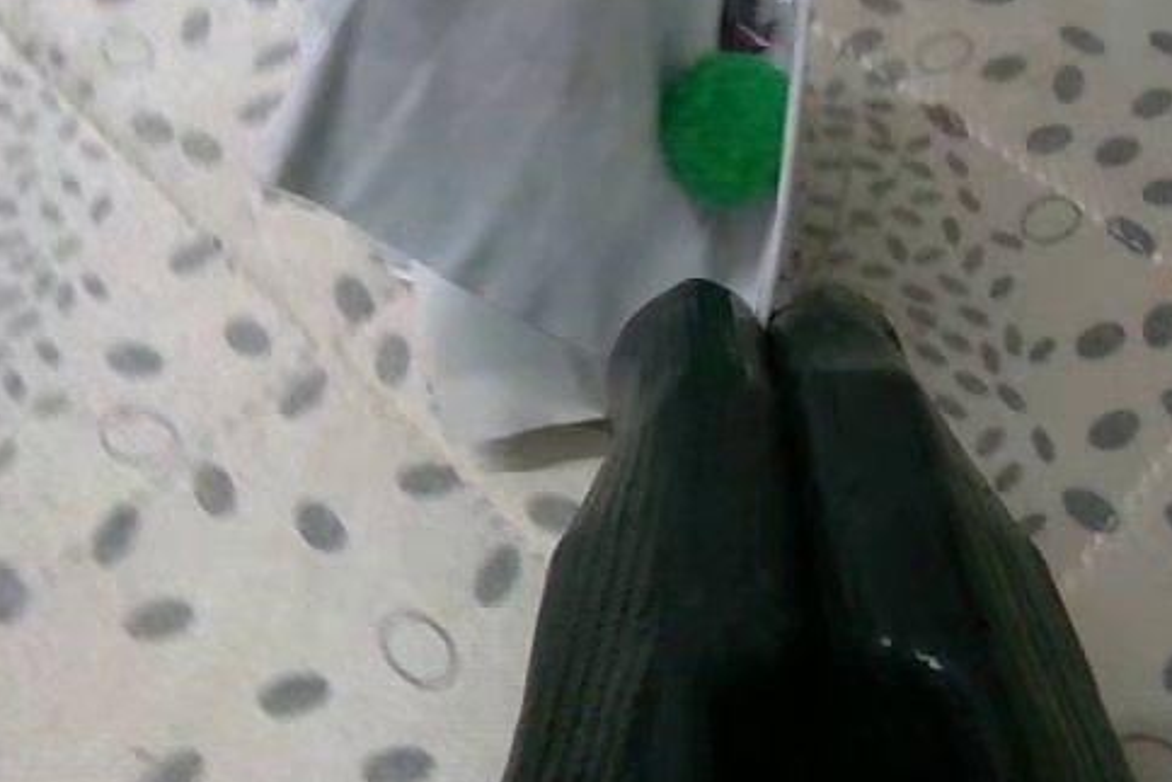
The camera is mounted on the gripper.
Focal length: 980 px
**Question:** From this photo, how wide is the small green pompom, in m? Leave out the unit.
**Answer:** 0.016

